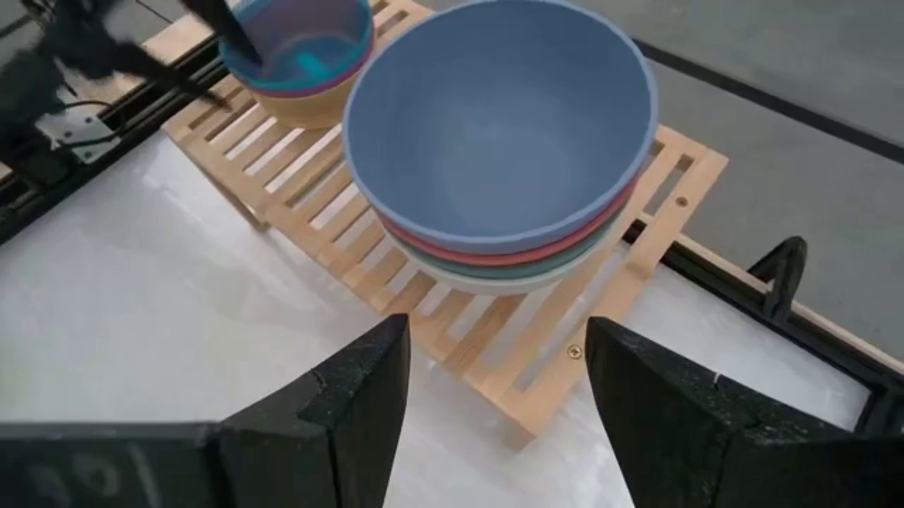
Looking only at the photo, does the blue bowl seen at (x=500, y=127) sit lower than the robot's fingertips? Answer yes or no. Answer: no
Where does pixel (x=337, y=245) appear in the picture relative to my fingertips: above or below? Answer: above
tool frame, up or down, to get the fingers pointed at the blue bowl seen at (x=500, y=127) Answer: up
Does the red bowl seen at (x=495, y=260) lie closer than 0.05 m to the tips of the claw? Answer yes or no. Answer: no
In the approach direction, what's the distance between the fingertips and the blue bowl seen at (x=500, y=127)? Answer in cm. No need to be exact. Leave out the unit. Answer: 19
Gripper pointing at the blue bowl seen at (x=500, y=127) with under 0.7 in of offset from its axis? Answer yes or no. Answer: no
